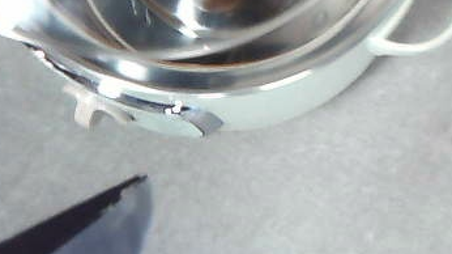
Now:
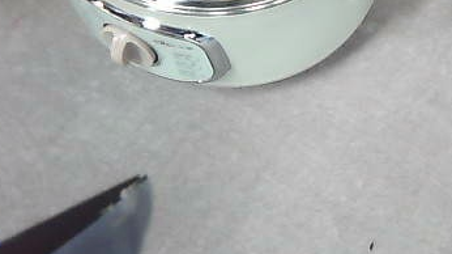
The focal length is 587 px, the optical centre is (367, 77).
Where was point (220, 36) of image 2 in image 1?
[212, 107]
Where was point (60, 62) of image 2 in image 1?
[17, 81]
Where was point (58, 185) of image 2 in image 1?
hidden
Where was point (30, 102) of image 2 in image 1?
out of view
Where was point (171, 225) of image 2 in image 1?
out of view
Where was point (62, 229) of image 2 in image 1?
on the gripper
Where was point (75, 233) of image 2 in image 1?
on the gripper
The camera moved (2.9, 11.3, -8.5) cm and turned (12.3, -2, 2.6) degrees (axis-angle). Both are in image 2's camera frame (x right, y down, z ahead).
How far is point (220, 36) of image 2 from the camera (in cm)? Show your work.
Same point in image 1: (212, 107)
Lens distortion: small
With the camera's turn undone = (212, 107) rotated by (-12.3, 2, -2.6) degrees = (233, 243)
Parallax in y = 243 - 36 = 207 px
Pixels from centre = 243 - 77 = 166 px
Depth = (focal length * move down - pixels from centre * move ahead) / parallax = (587 * 11.3 - 166 * (-8.5)) / 207 = (6633.1 - (-1411)) / 207 = 8044.1 / 207 = 38.9 cm
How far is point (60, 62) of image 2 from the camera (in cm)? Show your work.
Same point in image 1: (17, 81)
Lens distortion: small
With the camera's turn undone = (17, 81) rotated by (-12.3, 2, -2.6) degrees = (39, 224)
Parallax in y = 224 - 62 = 162 px
Pixels from centre = 224 - 77 = 147 px
Depth = (focal length * move down - pixels from centre * move ahead) / parallax = (587 * 11.3 - 147 * (-8.5)) / 162 = (6633.1 - (-1249.5)) / 162 = 7882.6 / 162 = 48.7 cm
